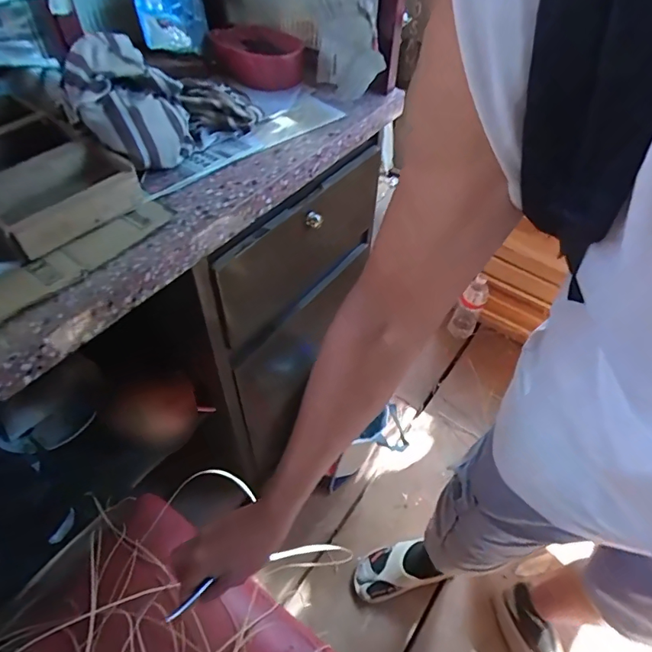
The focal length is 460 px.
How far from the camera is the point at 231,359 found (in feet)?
2.713

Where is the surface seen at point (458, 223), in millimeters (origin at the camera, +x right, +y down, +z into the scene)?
(77, -60, 266)

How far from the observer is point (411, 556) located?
3.560 ft

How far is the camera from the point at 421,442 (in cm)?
135.3

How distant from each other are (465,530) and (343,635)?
602mm

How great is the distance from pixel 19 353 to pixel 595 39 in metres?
0.485

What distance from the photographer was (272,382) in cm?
109.4

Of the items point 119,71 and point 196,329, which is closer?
point 119,71

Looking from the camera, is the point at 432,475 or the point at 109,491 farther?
the point at 432,475

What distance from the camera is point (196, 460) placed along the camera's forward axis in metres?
0.919

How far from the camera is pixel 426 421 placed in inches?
53.84

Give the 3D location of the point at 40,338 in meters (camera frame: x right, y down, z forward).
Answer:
(-0.276, 0.012, 0.444)

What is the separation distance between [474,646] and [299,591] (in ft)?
1.352

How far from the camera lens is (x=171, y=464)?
34.46 inches

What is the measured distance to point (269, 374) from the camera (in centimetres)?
110.3

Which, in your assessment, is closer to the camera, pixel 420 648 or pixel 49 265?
pixel 49 265

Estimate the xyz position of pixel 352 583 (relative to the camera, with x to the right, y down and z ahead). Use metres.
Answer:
(0.063, 0.613, 1.090)

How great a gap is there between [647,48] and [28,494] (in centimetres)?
87.8

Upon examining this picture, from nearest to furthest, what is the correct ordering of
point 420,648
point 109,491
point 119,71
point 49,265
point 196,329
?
point 49,265 < point 119,71 < point 109,491 < point 196,329 < point 420,648

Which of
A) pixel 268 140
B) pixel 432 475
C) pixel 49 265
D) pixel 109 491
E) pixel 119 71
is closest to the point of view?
pixel 49 265

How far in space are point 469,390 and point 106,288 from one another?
1.189 m

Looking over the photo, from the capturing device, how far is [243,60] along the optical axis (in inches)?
34.77

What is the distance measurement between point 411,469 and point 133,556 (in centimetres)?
83.7
